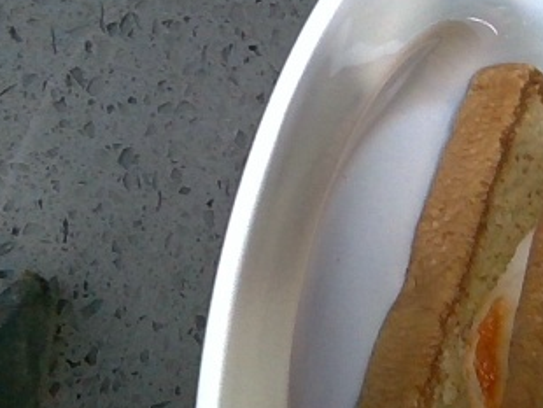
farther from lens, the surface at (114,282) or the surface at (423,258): surface at (423,258)
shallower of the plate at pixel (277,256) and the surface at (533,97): plate at pixel (277,256)
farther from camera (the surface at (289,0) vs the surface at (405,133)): surface at (405,133)
